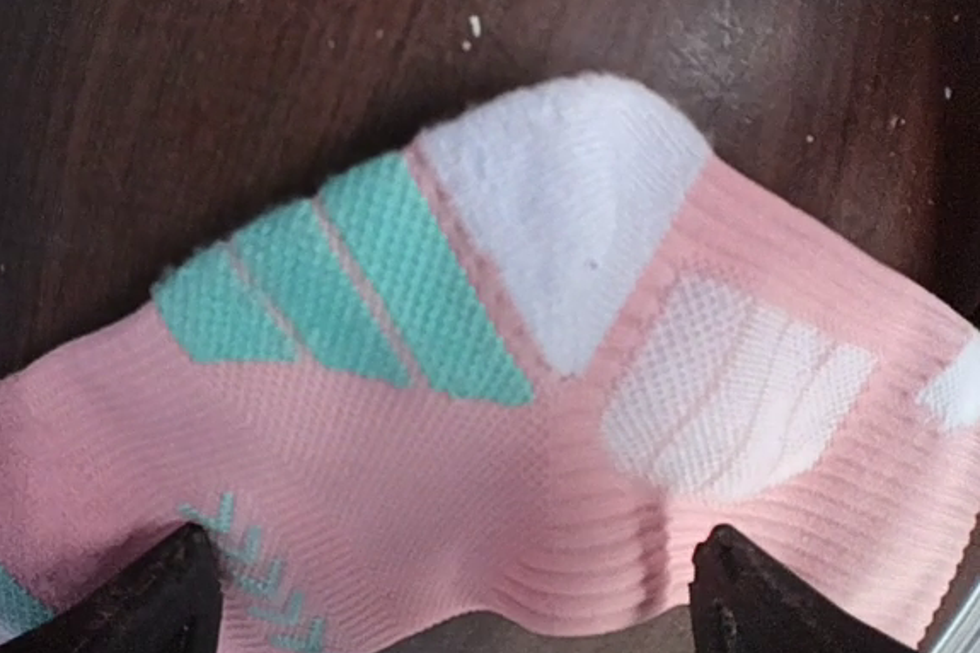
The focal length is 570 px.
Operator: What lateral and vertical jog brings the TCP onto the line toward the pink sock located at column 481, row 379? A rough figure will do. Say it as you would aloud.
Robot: right by four millimetres; up by thirty-eight millimetres
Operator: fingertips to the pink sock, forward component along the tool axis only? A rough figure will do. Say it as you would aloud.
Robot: six millimetres
